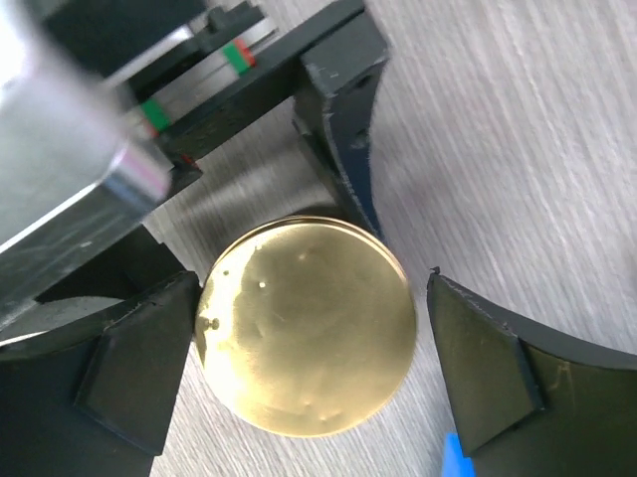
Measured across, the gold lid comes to 3.1 inches.
